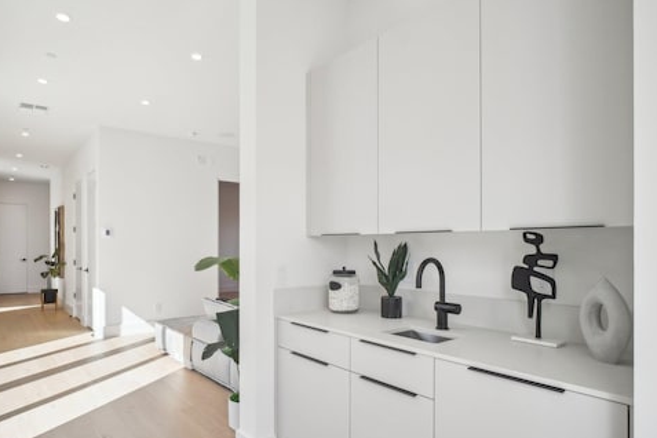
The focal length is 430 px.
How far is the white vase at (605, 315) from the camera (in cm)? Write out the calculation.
Endpoints: (594, 285), (619, 362)
Physical size ≈ 29.0 cm
Size in pixels = √((619 − 594)² + (362 − 285)²) = 81 px
Distance = focal length × physical size / size in pixels = 430 × 29.0 / 81 = 154.0 cm
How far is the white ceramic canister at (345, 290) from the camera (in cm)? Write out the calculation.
Endpoints: (344, 266), (344, 313)
Physical size ≈ 28.1 cm
Size in pixels = 313 − 266 = 47 px
Distance = focal length × physical size / size in pixels = 430 × 28.1 / 47 = 257.1 cm
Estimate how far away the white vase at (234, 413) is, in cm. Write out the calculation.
Endpoints: (233, 396), (233, 430)
Physical size ≈ 23.0 cm
Size in pixels = 430 − 396 = 34 px
Distance = focal length × physical size / size in pixels = 430 × 23.0 / 34 = 290.9 cm
